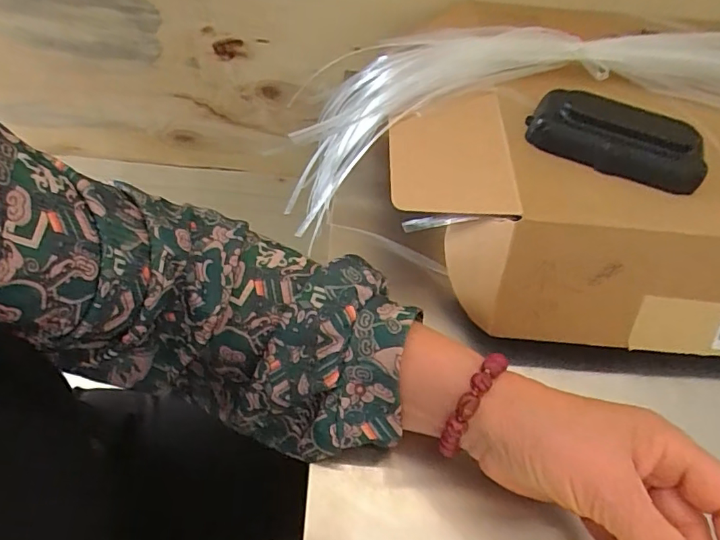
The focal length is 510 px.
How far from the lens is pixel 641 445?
259 mm

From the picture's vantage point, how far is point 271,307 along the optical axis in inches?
11.75

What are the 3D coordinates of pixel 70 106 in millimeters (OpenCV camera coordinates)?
(-334, -188, 566)

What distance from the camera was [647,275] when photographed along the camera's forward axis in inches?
13.33

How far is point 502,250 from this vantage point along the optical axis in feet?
1.09

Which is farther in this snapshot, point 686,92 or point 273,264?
point 686,92

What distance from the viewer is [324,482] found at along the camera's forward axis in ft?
1.01

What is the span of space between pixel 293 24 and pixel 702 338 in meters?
0.42

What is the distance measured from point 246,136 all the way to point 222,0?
0.17 meters

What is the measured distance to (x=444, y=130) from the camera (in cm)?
38.5

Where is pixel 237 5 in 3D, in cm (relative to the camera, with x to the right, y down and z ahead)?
(-11.1, -23.9, 45.8)

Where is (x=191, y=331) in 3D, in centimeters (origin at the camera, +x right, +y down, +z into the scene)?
(-10.3, 3.7, 30.6)

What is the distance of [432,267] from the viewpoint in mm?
401

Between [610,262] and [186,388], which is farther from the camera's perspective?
[186,388]

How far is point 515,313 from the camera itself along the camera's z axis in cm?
34.6

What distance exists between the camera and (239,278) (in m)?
0.30

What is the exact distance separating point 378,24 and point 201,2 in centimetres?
16.4

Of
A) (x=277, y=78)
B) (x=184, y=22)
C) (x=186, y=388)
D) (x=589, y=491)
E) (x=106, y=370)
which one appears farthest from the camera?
(x=277, y=78)

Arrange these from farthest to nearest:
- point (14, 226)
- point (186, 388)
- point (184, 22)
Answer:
point (184, 22)
point (186, 388)
point (14, 226)

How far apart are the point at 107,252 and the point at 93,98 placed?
0.41 meters

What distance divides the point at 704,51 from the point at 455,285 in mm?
251

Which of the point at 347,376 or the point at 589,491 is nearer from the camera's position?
the point at 589,491

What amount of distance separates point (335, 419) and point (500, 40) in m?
0.30
